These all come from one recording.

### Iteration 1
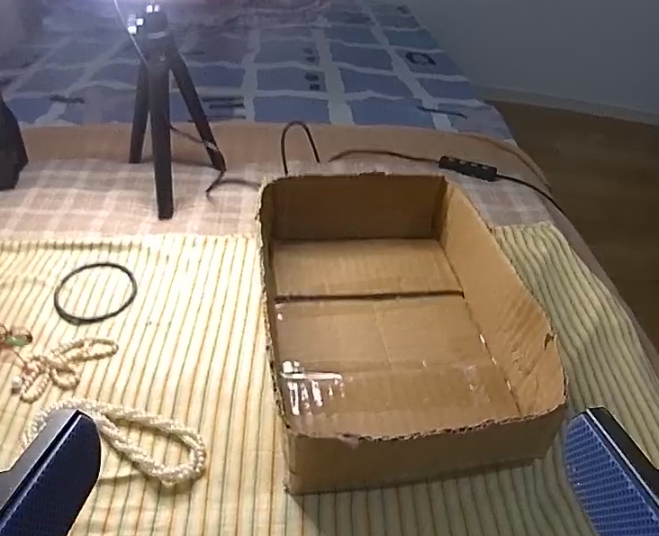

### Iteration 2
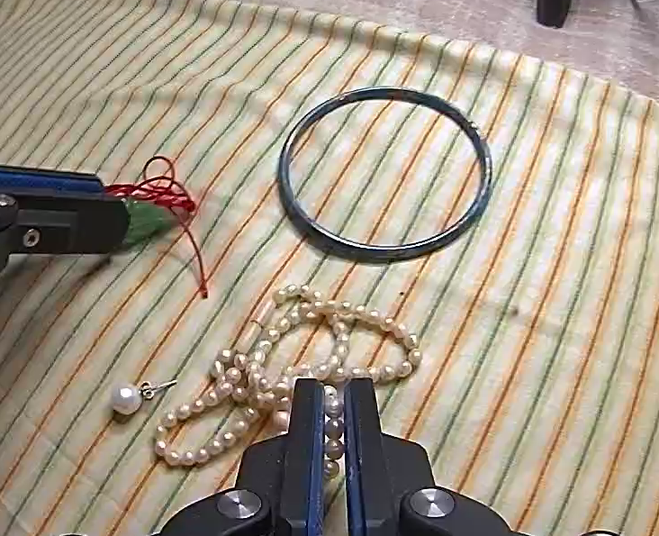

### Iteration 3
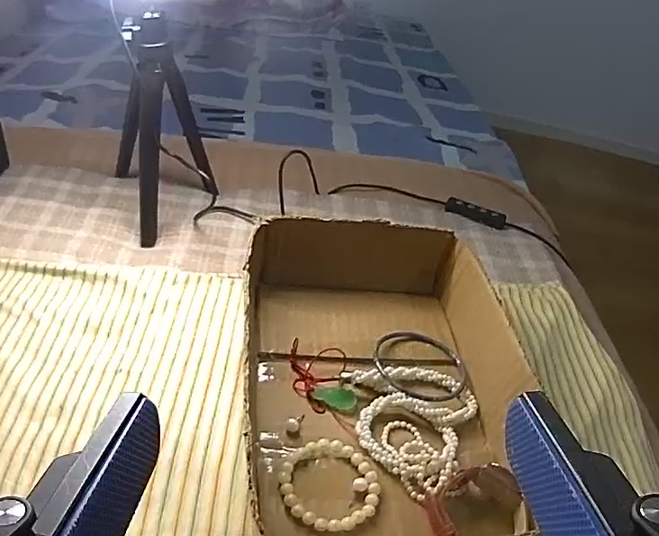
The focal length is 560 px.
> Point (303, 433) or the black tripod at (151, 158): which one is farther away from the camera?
The black tripod at (151, 158).
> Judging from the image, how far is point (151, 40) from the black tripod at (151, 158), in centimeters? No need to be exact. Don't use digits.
Ten centimetres.
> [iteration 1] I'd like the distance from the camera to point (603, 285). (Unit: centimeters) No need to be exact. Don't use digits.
Forty-five centimetres.
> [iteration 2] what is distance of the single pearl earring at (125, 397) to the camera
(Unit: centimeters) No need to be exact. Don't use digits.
Fourteen centimetres.
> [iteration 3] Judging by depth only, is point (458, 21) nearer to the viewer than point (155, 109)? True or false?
False.
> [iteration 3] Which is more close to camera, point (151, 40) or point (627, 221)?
Point (151, 40).
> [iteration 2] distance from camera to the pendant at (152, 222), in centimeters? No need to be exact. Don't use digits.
Seventeen centimetres.
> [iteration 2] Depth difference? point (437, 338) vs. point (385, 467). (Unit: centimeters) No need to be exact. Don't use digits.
Six centimetres.
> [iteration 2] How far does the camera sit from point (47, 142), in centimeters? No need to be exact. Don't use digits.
Twenty centimetres.
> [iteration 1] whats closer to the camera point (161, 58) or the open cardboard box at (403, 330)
The open cardboard box at (403, 330).
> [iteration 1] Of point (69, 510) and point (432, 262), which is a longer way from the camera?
Point (432, 262).
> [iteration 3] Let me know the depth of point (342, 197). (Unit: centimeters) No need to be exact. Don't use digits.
Fifty-eight centimetres.
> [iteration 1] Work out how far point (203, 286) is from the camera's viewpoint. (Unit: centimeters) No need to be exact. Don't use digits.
Forty-three centimetres.
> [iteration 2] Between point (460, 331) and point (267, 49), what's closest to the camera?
Point (460, 331).
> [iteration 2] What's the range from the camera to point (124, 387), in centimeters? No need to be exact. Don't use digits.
Fourteen centimetres.
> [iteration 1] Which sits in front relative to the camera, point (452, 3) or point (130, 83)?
Point (130, 83).
